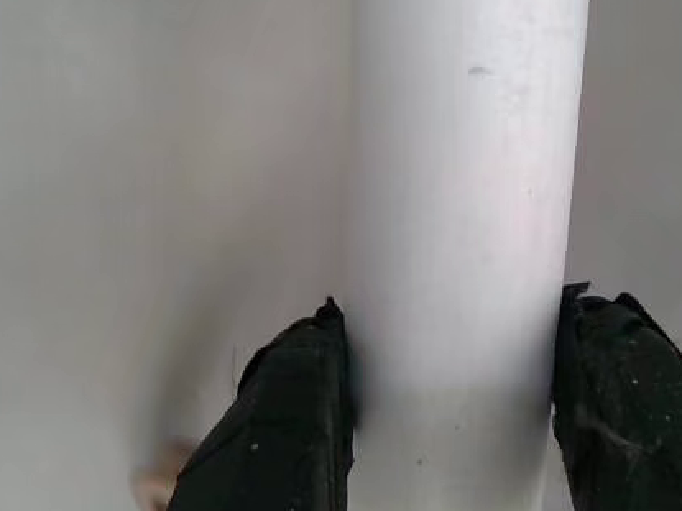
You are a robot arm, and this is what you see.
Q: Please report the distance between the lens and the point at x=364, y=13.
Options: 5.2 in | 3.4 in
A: 3.4 in
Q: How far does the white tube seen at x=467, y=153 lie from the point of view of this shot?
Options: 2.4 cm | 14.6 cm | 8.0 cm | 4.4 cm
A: 8.0 cm
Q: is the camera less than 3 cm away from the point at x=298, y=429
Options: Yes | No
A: No
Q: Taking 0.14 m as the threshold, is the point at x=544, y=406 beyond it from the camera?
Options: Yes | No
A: No
